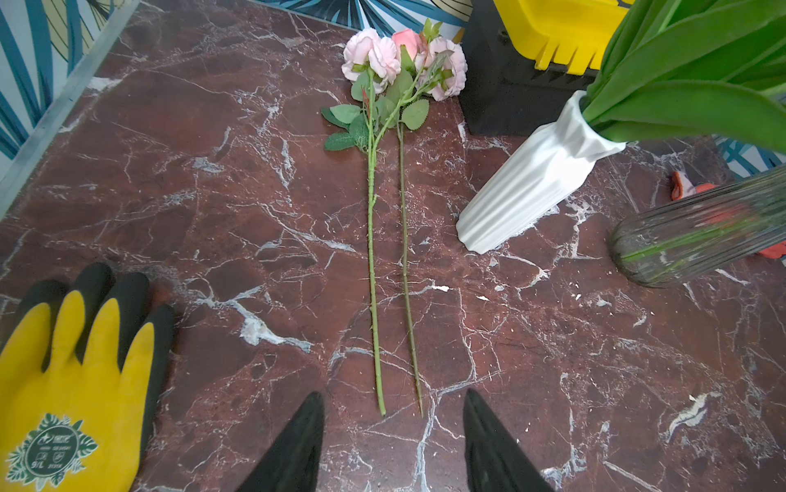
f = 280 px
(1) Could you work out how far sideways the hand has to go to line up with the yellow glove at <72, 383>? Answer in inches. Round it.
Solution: Left 9 inches
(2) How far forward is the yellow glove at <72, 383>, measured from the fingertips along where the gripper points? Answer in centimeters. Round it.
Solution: 7 centimeters
